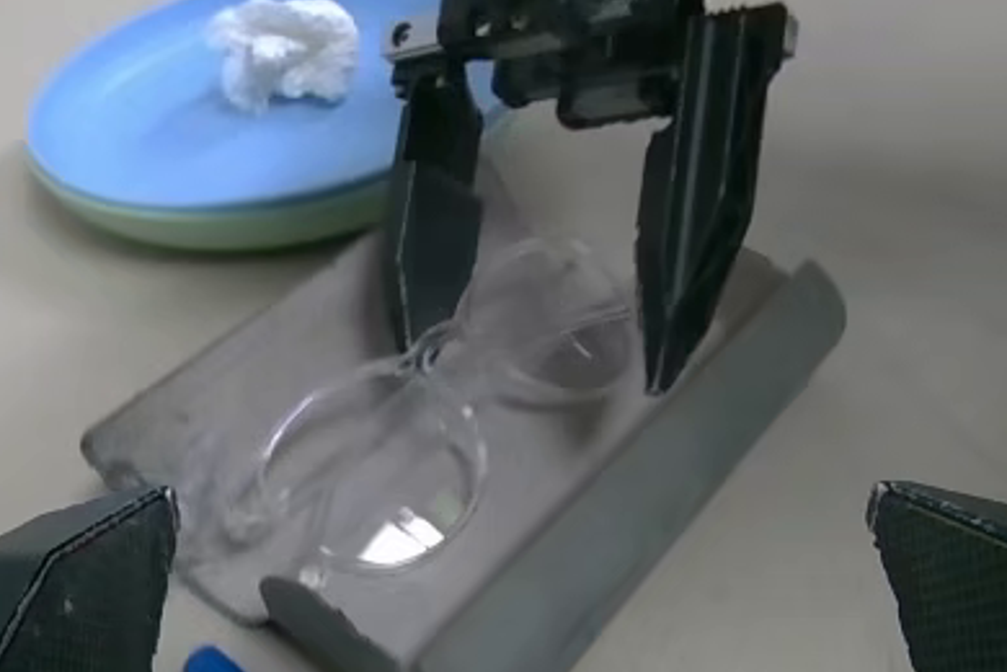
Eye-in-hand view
The crumpled white tissue @ (277, 42): how wide?
Answer:
0.036 meters
Estimate the distance between the camera and the green plate @ (207, 228).
Answer:
0.328 meters
What's the overall length of the crumpled white tissue @ (277, 42)?
Answer:
0.052 meters
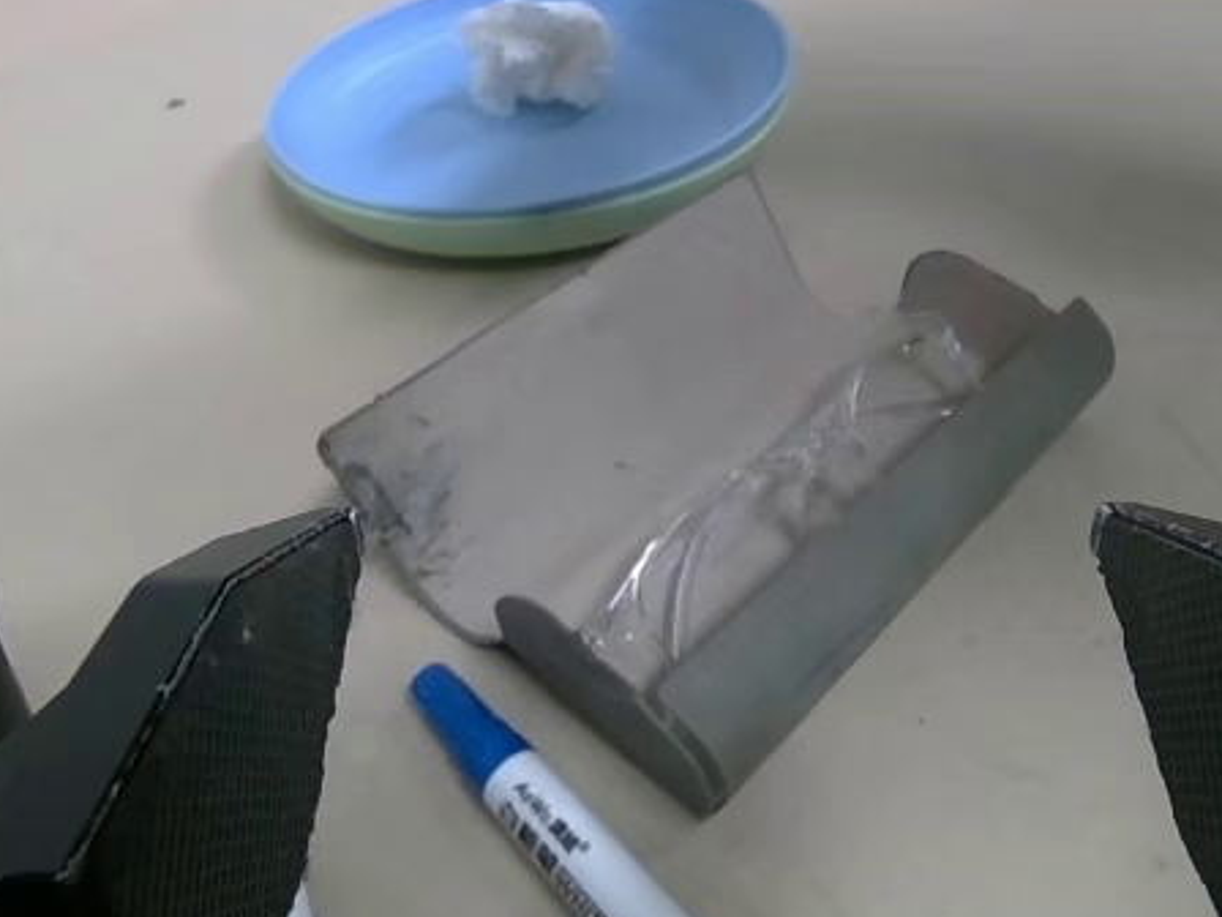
Estimate the distance between the camera and the mint green plate @ (555, 225).
Answer:
0.332 meters
